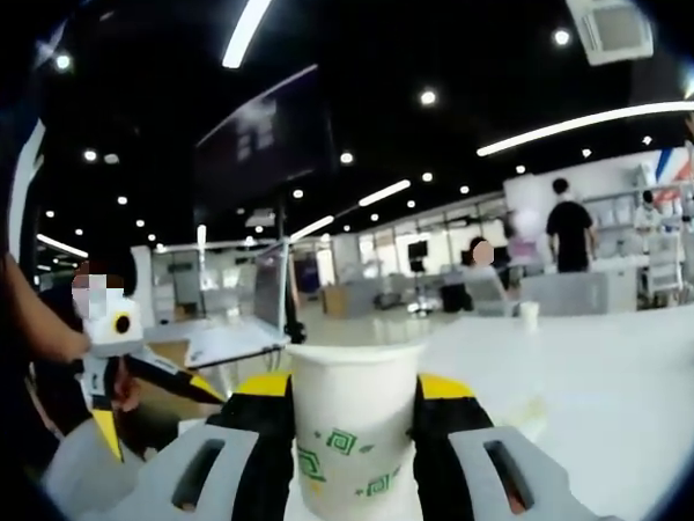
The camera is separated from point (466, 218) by 19.9 feet.
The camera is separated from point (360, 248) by 22.6 feet.
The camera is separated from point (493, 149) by 10.5 feet.
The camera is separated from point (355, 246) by 22.7 feet.
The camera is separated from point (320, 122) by 1.8 feet.
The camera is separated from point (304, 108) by 1.8 feet.
